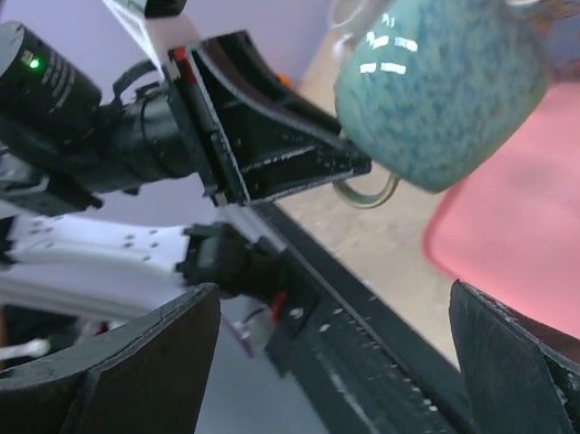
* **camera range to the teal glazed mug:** 198 mm
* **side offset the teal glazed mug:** 51 mm right
